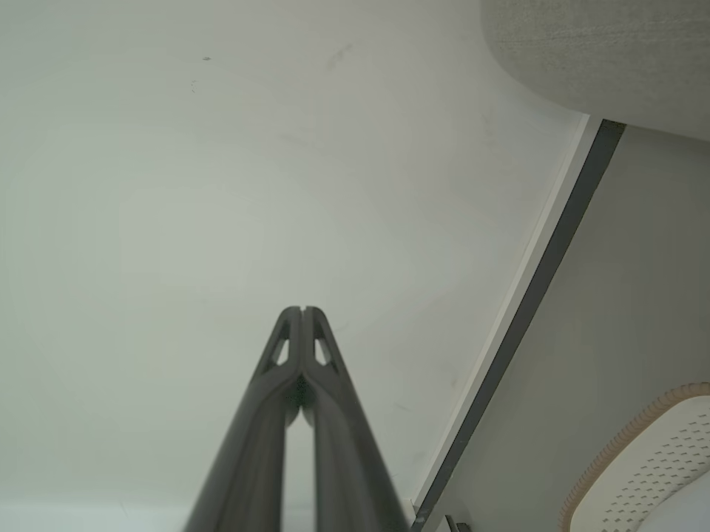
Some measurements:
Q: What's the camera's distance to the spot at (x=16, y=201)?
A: It's about 46.0 cm away.
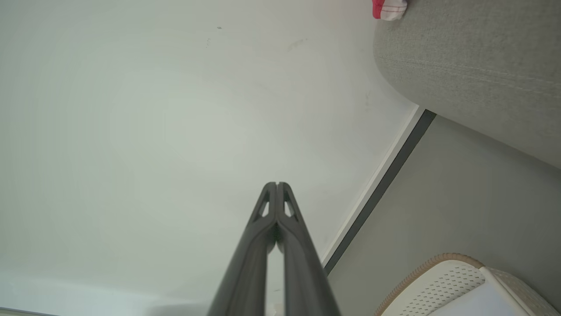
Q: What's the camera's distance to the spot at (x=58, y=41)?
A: It's about 42.7 cm away.
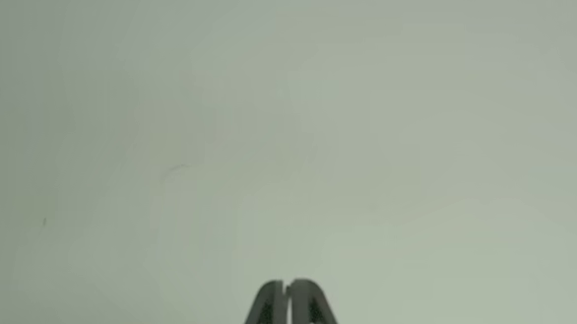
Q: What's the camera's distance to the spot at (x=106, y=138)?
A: It's about 57.3 cm away.
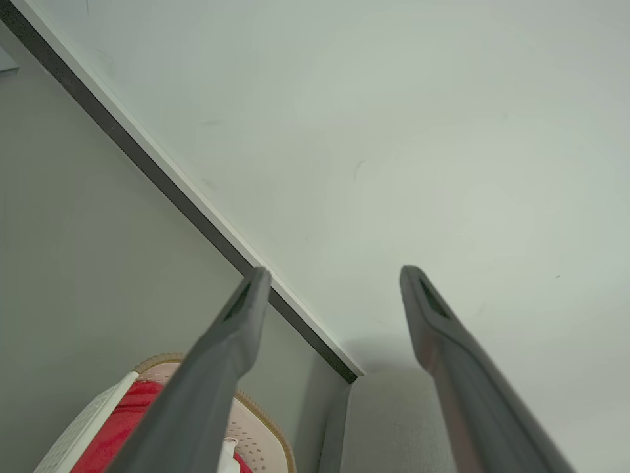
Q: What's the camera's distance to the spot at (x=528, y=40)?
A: It's about 43.6 cm away.
